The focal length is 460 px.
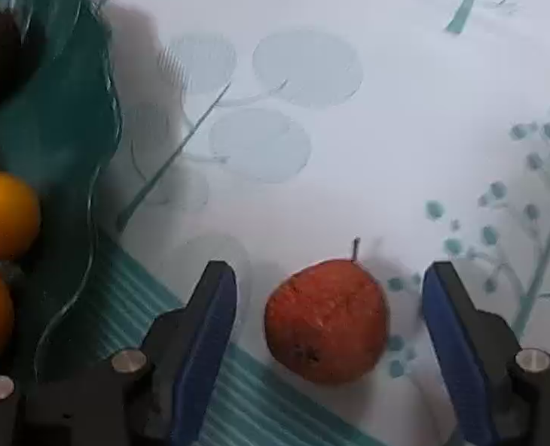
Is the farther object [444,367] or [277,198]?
[277,198]

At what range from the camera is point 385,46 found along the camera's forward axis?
0.497 ft

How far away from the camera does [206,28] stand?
173mm

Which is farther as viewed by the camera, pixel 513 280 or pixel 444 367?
pixel 513 280

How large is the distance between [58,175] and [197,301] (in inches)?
3.31

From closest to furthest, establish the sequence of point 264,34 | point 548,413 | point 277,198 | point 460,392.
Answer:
point 548,413
point 460,392
point 277,198
point 264,34

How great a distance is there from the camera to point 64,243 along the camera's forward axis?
135mm

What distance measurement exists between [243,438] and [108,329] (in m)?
0.055

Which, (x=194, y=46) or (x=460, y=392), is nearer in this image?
(x=460, y=392)

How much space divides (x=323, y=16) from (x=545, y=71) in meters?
0.086

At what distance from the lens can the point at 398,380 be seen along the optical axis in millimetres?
118

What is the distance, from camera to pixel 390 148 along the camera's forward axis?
0.457 ft

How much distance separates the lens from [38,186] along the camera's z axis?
6.26 inches

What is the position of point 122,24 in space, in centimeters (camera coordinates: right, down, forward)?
(-7.1, -8.7, 18.7)

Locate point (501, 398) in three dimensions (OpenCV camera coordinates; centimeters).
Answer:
(3.9, 3.3, 7.1)

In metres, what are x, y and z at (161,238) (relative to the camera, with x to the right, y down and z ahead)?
(-0.037, 0.006, 0.148)

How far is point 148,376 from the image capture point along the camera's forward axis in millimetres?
82

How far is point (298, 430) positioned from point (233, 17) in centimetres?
15.1

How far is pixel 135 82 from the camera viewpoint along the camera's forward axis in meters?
0.173

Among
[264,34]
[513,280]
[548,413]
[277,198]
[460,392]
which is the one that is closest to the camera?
[548,413]

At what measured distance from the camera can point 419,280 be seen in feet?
0.410

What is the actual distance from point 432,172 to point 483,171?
16mm

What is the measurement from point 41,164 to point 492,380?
16.4 cm
